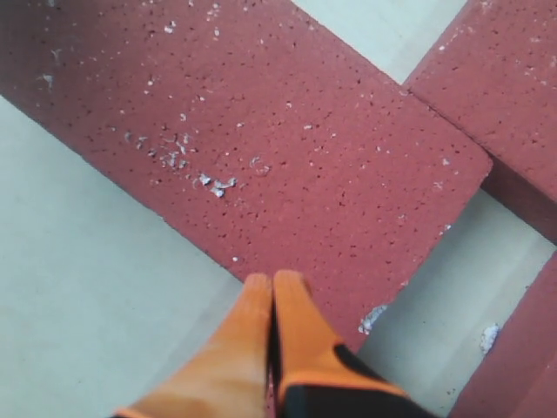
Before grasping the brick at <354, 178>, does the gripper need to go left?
Nope.
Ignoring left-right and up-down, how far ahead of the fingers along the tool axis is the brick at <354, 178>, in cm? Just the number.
9.0
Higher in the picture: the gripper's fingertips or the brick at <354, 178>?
The brick at <354, 178>.
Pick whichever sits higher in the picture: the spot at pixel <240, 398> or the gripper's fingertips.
The gripper's fingertips.
